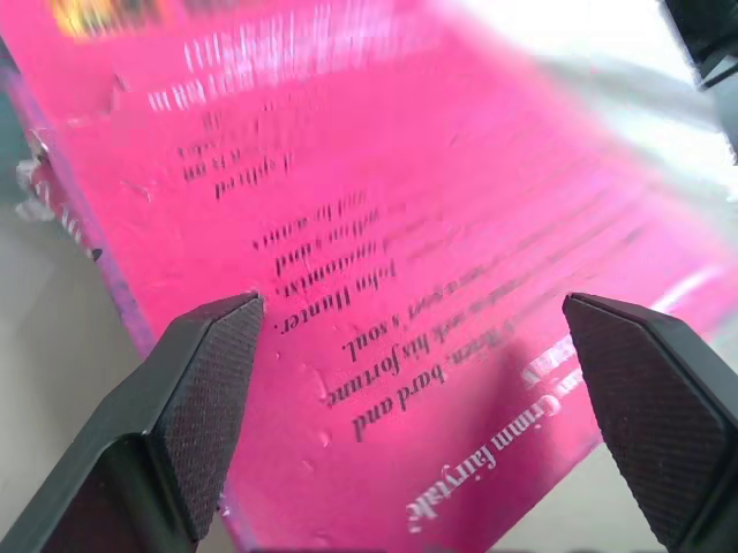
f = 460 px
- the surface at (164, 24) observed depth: 5.5 in
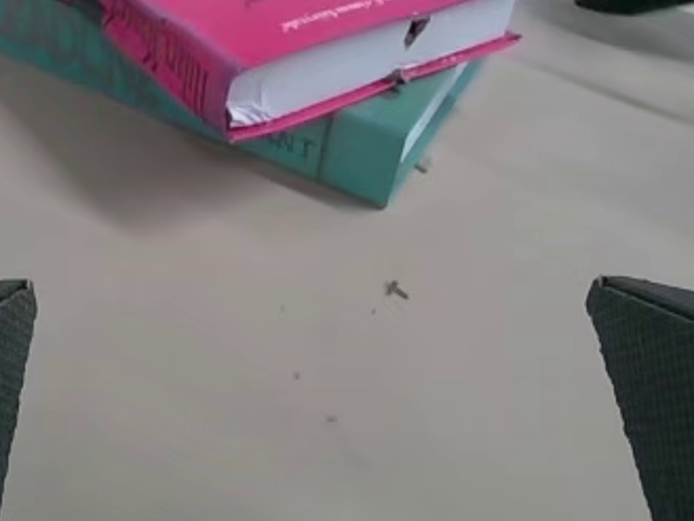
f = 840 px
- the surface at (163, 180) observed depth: 10.8 in
